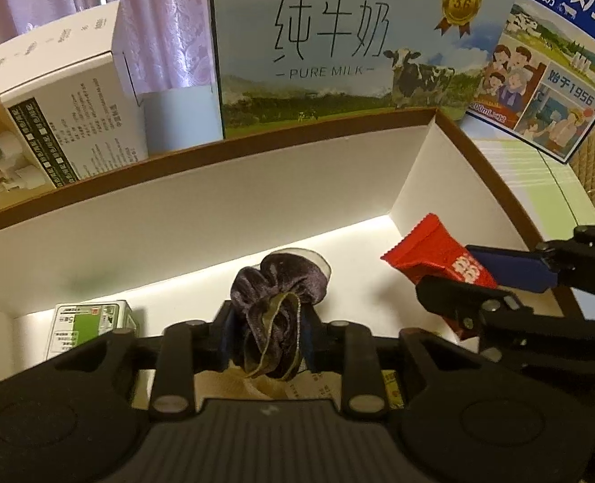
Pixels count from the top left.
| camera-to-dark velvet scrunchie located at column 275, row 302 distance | 13.8 cm |
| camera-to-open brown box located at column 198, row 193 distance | 17.2 cm |
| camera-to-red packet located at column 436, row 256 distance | 14.8 cm |
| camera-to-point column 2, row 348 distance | 16.9 cm |
